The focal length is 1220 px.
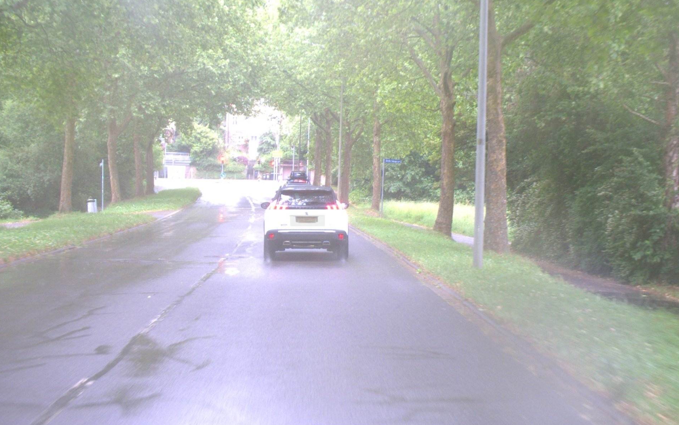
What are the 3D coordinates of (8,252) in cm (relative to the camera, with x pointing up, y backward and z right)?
(-75, -2283, -617)

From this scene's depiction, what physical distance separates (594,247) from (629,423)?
32982 millimetres

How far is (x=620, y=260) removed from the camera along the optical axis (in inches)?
1510

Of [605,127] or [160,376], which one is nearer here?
[160,376]

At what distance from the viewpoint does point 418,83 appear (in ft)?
165

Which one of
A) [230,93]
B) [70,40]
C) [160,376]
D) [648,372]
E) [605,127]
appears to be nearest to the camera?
[648,372]

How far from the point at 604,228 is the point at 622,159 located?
2.54m

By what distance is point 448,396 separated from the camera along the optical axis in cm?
883

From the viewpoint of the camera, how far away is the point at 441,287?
17978mm

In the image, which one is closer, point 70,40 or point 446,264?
point 446,264

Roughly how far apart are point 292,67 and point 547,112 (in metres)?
37.0

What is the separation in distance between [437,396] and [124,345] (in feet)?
11.9

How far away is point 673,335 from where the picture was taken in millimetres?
11615

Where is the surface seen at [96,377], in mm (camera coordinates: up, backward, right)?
(-1262, -9398, -1868)

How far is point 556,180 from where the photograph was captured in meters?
45.1

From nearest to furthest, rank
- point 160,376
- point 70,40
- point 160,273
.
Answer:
point 160,376
point 160,273
point 70,40

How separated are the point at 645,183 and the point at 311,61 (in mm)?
35071

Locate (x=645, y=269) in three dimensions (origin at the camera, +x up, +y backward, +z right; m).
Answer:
(-1.66, -35.94, 8.98)

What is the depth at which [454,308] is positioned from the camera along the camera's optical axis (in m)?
15.1

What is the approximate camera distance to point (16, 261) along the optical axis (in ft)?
73.6

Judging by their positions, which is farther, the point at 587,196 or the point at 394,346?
the point at 587,196

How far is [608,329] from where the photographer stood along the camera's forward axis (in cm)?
1186

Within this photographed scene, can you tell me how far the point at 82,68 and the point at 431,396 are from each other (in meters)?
34.8
